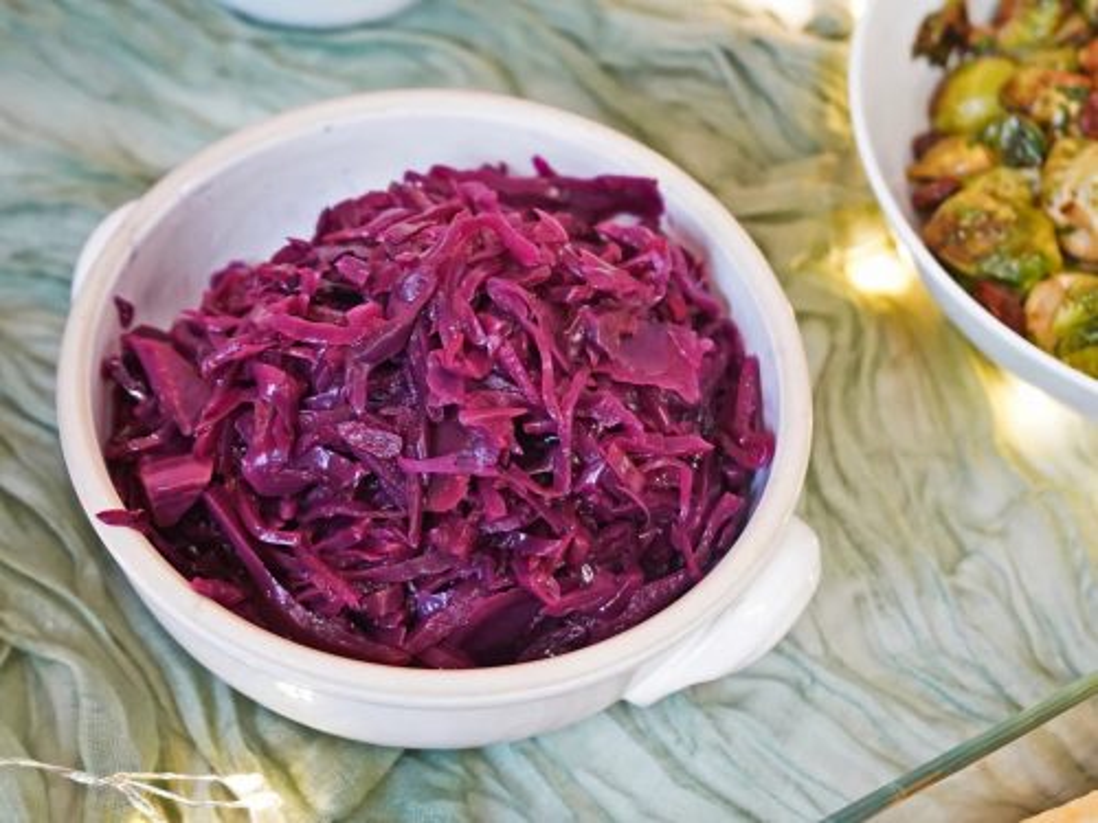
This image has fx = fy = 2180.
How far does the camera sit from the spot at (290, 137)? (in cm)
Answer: 55.6 cm
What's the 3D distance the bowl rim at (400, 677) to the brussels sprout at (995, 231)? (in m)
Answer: 0.225 m
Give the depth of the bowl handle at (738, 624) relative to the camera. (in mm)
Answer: 503 mm
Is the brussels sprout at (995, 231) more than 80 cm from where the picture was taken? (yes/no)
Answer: No
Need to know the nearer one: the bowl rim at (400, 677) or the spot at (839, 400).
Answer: The bowl rim at (400, 677)
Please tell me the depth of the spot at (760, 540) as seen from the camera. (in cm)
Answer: 49.0 cm
